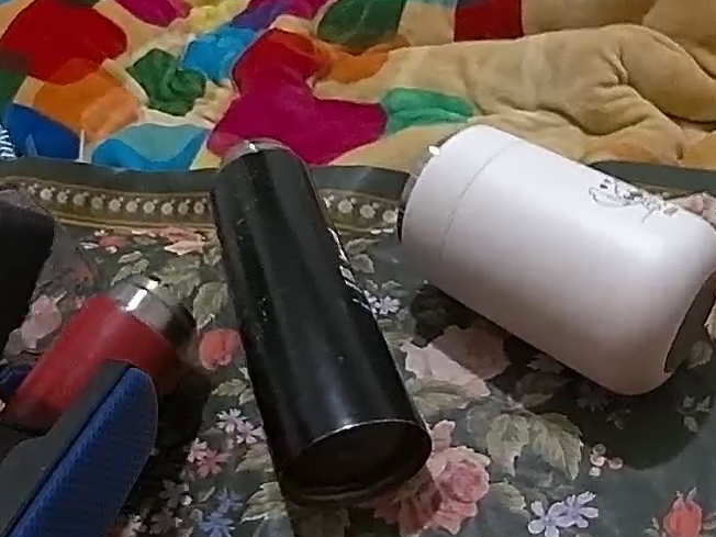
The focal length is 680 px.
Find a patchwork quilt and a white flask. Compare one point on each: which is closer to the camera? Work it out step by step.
Patchwork quilt: at (118, 46), depth ~ 76.4 cm
White flask: at (594, 269), depth ~ 25.7 cm
Compare the depths: 25.7 < 76.4
Closer: white flask
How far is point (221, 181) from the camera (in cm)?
35.8
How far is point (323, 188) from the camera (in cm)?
53.9
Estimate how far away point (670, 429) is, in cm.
27.3
